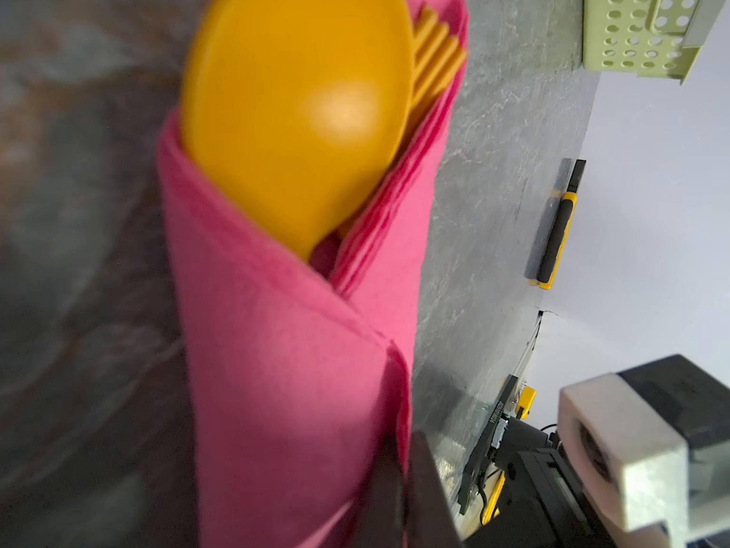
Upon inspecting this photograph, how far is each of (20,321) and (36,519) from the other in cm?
2.8

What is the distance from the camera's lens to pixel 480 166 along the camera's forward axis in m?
0.146

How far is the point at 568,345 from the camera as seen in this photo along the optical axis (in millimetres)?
605

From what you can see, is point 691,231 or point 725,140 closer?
point 725,140

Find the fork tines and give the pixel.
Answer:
(434, 52)

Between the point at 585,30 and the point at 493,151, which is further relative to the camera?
the point at 585,30

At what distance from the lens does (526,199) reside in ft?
0.791

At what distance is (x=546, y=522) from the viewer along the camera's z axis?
0.132 metres

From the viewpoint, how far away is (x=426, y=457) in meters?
0.077

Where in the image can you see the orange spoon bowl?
(296,112)

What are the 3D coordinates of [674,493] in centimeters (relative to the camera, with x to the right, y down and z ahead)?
(8.8, 5.8, 8.3)

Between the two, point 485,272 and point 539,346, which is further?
point 539,346

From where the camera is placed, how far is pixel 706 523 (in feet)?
0.285

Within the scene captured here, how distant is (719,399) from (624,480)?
0.038m

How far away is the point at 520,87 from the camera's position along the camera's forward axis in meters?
0.163

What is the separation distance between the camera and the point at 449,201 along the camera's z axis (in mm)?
128

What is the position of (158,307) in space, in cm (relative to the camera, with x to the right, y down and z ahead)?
(-3.2, 0.5, 5.4)

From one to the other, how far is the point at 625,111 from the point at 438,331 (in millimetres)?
556

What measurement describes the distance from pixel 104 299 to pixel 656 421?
5.21 inches
